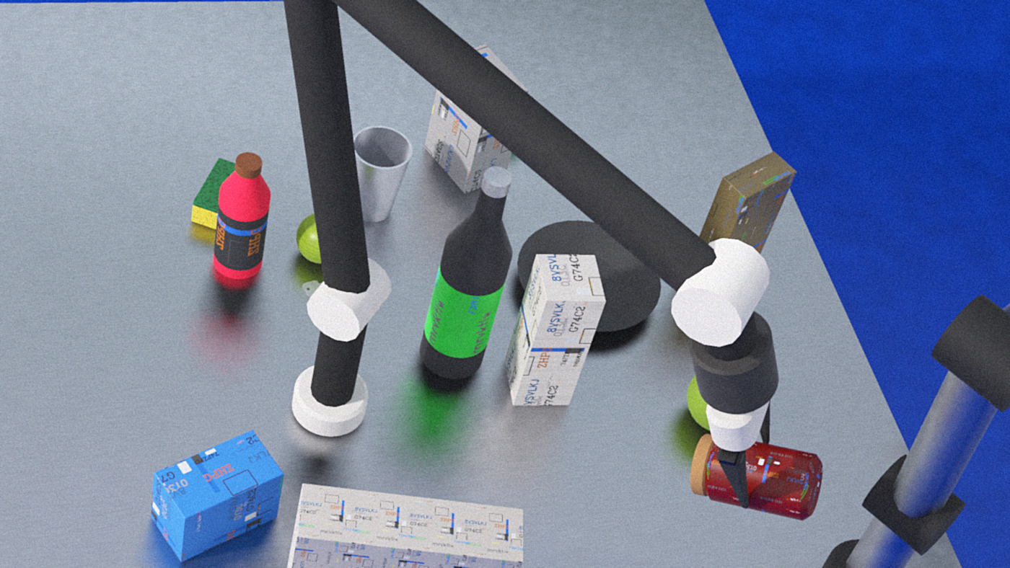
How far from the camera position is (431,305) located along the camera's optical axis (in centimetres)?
201.6

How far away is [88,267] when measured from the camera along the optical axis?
207.1cm

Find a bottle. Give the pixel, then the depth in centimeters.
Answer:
[469,284], 193.9 centimeters

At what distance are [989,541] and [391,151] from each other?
125.8 centimetres

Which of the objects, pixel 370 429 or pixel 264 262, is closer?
pixel 370 429

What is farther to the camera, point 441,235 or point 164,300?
point 441,235

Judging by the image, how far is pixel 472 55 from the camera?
5.006 feet

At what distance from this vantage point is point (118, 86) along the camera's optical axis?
7.470 feet

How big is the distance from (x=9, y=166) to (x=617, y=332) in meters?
0.769

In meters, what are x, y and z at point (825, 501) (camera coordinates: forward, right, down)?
(2.048, 0.372, 0.252)

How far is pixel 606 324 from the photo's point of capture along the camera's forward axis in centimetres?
214.7

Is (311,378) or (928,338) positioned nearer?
(311,378)

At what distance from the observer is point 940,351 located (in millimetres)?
1569

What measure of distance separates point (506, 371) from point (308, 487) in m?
0.424

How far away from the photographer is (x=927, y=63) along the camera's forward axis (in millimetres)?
3614

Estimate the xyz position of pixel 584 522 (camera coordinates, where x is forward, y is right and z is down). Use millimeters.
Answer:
(1964, 89, 266)

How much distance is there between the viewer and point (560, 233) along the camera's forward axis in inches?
87.72

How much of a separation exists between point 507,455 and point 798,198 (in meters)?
1.424
